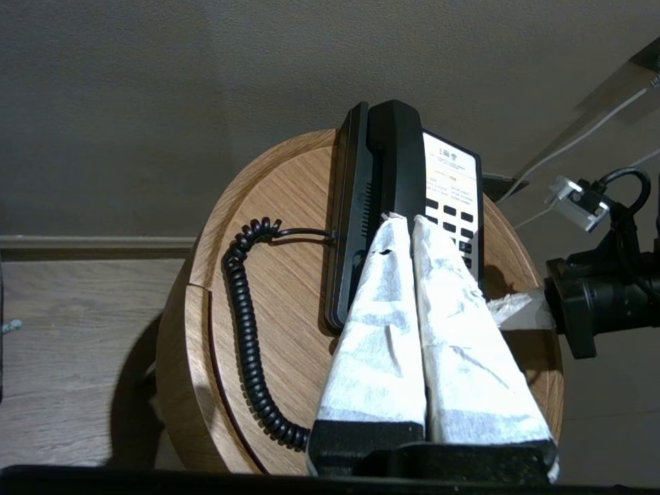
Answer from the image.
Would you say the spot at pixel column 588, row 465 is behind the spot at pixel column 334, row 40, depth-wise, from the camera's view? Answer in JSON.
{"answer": true}
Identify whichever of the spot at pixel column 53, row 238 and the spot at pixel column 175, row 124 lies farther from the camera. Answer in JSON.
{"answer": "spot at pixel column 53, row 238"}
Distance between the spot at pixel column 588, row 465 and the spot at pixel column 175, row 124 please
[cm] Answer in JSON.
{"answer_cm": 116.6}
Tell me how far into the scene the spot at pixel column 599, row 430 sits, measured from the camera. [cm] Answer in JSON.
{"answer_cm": 99.9}
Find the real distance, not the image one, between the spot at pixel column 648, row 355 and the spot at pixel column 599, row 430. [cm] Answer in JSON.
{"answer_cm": 23.0}
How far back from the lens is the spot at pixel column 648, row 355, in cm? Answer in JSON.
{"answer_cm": 90.0}
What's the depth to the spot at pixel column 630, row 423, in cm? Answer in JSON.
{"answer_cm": 93.5}
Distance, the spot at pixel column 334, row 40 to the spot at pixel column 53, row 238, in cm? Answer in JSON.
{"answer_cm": 57.4}
